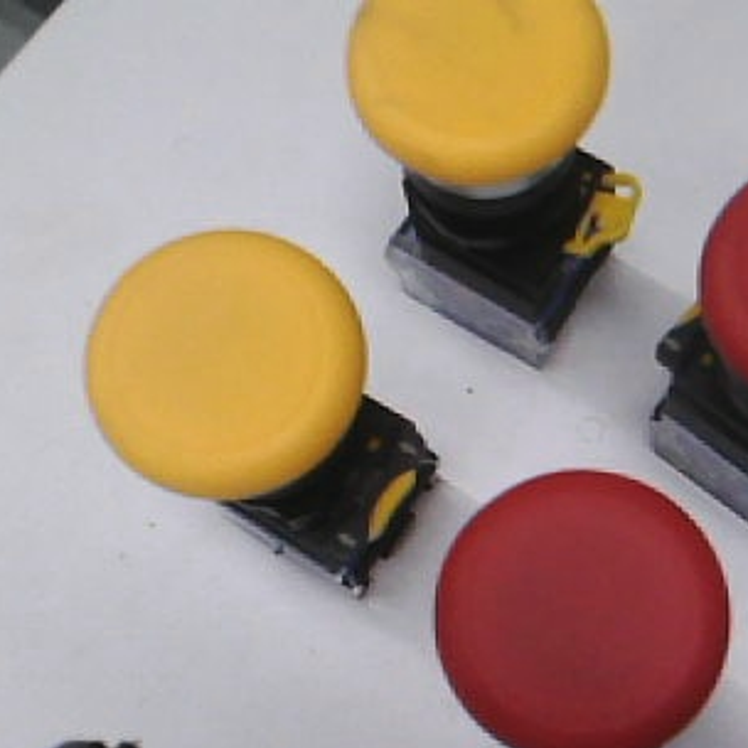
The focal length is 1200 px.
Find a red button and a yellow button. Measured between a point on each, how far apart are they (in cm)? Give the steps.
Red button: pixel (581, 591), depth ≈ 15.4 cm
Yellow button: pixel (227, 345), depth ≈ 16.4 cm
Difference across the image ≈ 5.8 cm
Depth difference = 16.4 - 15.4 = 1.0 cm
Straight-line distance = sqrt(difference across the image^2 + depth difference^2) = sqrt(5.8^2 + 1.0^2) = 5.9 cm
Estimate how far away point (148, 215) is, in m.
0.253
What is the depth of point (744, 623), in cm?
22.8
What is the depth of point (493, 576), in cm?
15.6
